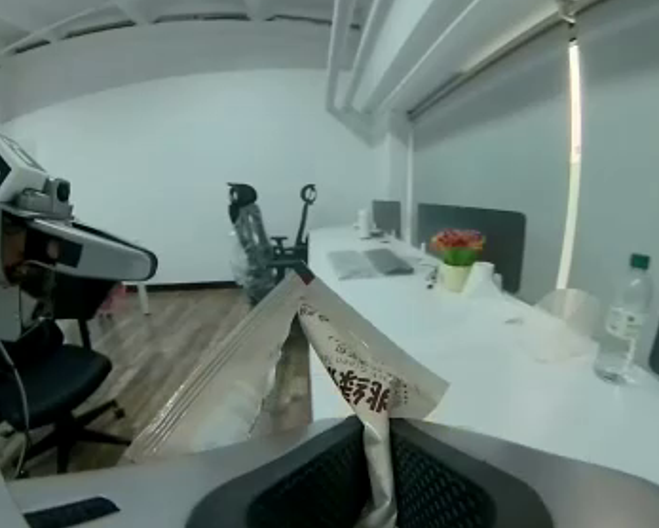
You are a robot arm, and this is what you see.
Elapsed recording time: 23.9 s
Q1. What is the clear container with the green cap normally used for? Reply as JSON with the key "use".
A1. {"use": "holding drinks such as water"}

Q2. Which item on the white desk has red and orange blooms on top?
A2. a potted flower plant

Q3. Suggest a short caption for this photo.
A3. Robot gripper holding a wrapper in an office

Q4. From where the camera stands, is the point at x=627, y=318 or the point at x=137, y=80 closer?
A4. point at x=627, y=318

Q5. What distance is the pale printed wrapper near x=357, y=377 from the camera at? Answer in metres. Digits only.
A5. 0.11

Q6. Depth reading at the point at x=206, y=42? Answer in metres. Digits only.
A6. 2.83

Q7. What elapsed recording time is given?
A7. 23.9 s

